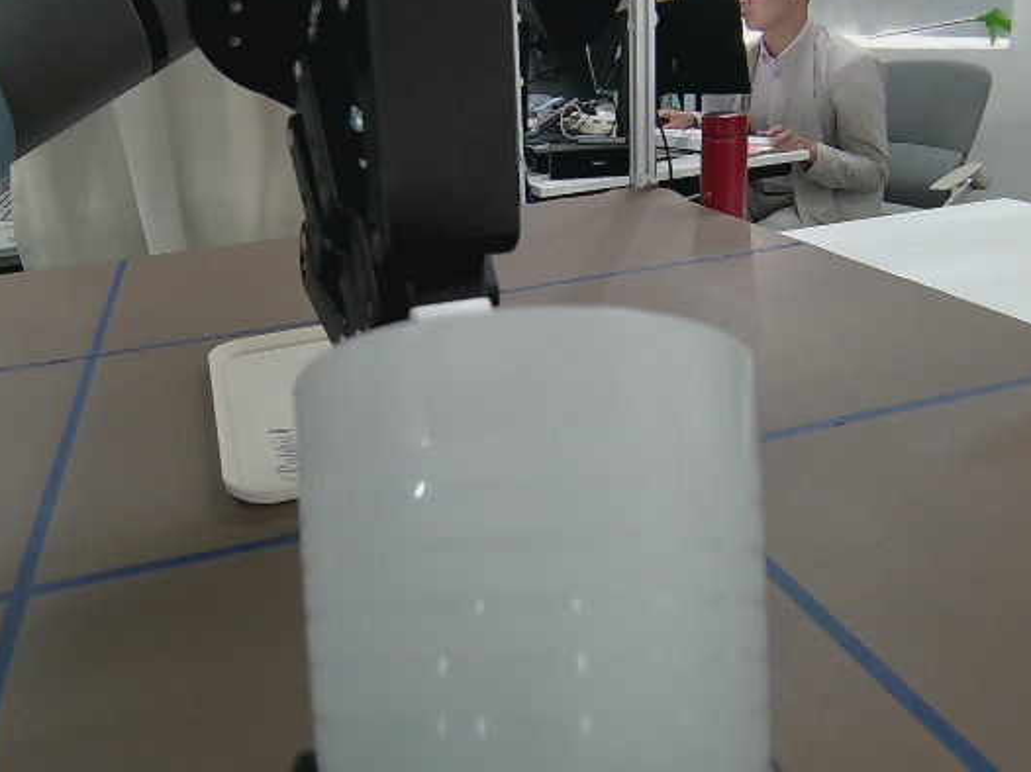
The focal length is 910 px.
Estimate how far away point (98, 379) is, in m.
0.832
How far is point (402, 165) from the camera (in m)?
0.195
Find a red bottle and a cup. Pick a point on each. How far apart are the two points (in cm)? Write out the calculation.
Red bottle: at (724, 130), depth ≈ 126.2 cm
Cup: at (534, 496), depth ≈ 12.2 cm
Gap in the image plane ≈ 44.8 cm
Depth gap = 126.2 - 12.2 = 114.0 cm
Total distance = sqrt(gap in the image plane^2 + depth gap^2) = sqrt(44.8^2 + 114.0^2) = 122.5 cm
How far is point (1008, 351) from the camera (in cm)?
72.9
